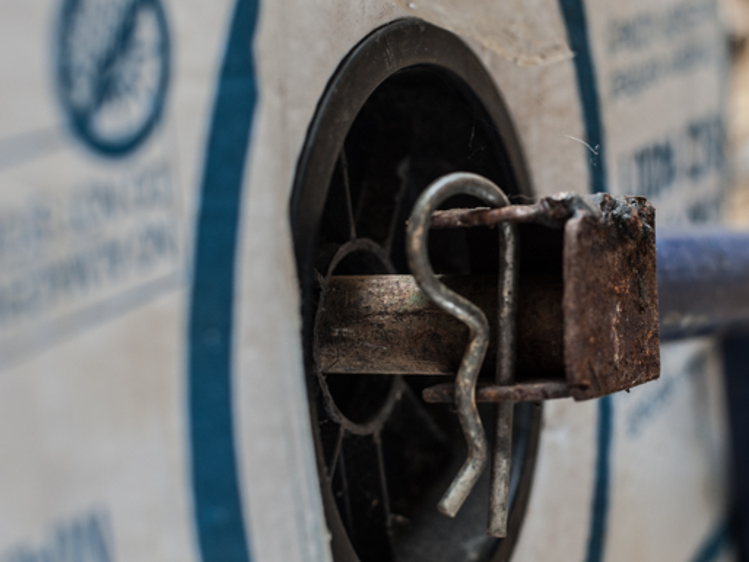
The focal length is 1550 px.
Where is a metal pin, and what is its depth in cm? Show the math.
Position in the image: (475, 342)
Opposite edges: (454, 175), (492, 532)
Apparent span = sqrt((492 - 454)^2 + (532 - 175)^2) = 359 px
Physical span ≈ 7.3 cm
Depth = focal length * physical span / apparent span = 1550 * 7.3 / 359 = 31.5 cm
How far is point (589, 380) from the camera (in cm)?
30.6
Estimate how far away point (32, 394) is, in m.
0.27
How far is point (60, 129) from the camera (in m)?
0.28
